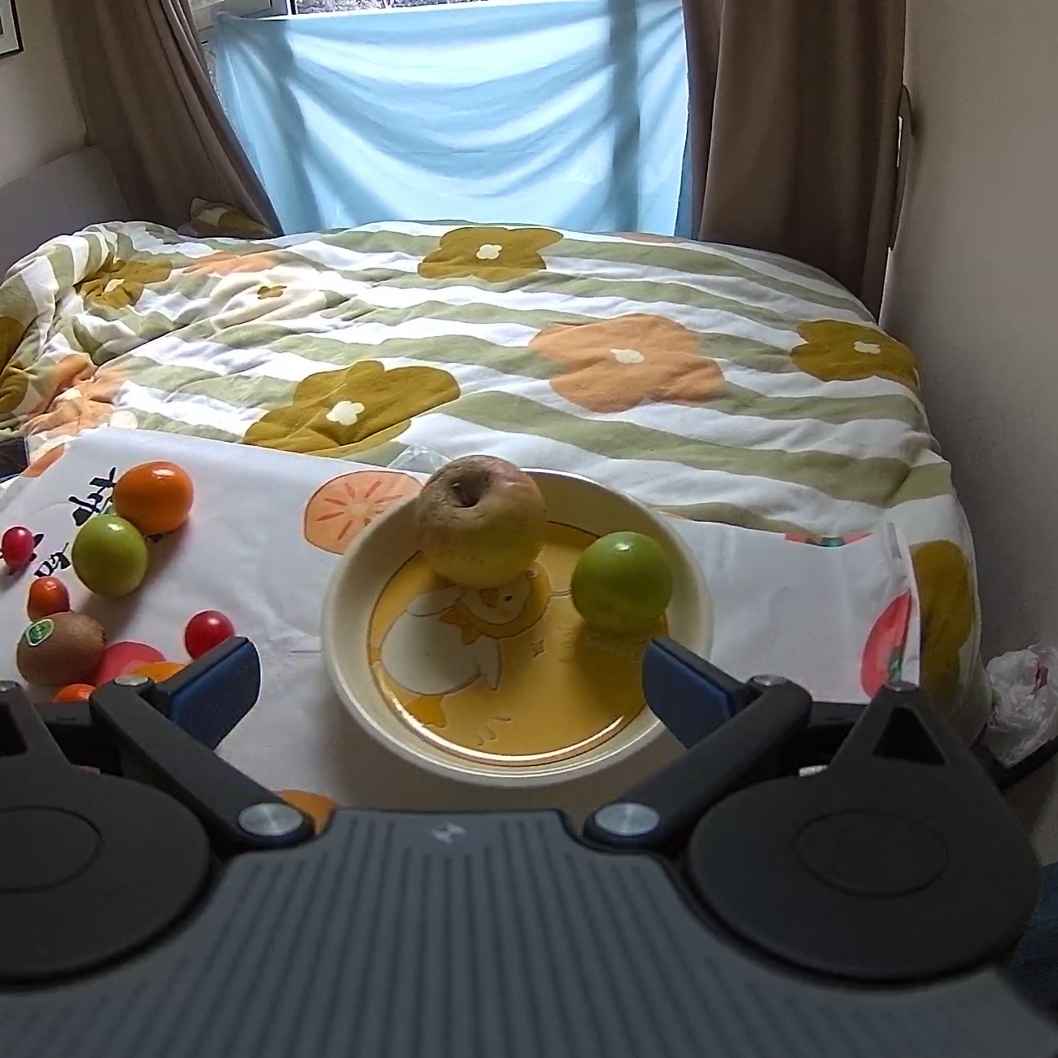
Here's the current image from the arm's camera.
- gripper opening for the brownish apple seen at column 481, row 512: 2.7 in.
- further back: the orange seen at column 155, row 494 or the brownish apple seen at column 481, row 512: The orange.
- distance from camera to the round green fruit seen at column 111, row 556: 14.1 in.
